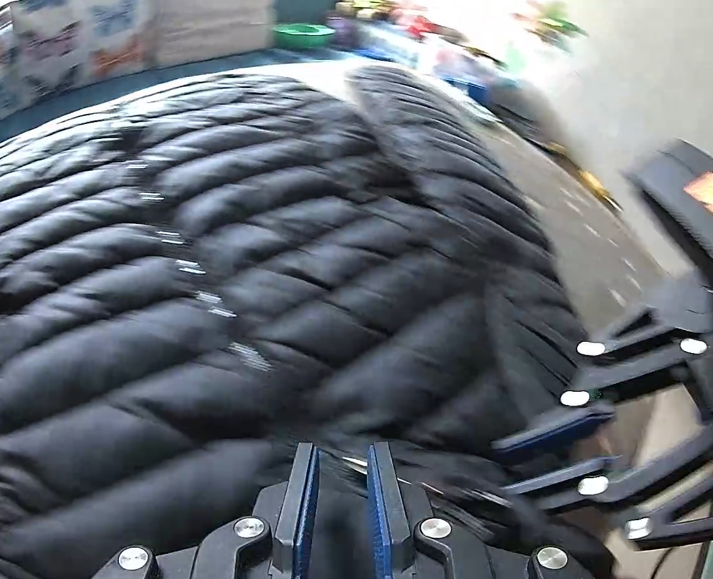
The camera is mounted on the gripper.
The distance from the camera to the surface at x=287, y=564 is 5.9 cm.
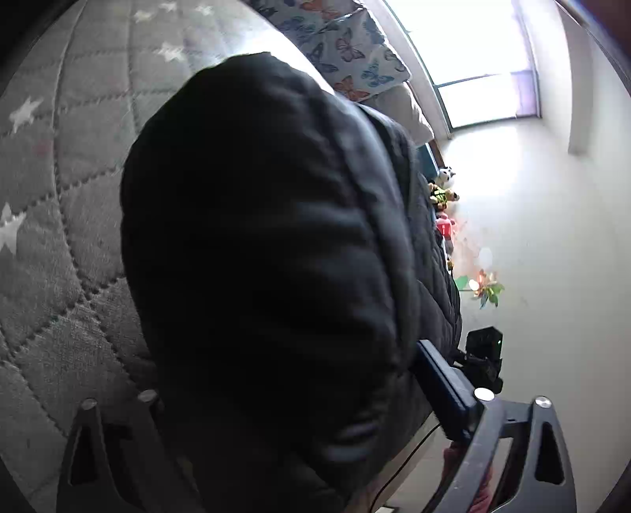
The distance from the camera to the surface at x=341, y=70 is 121.0 cm.
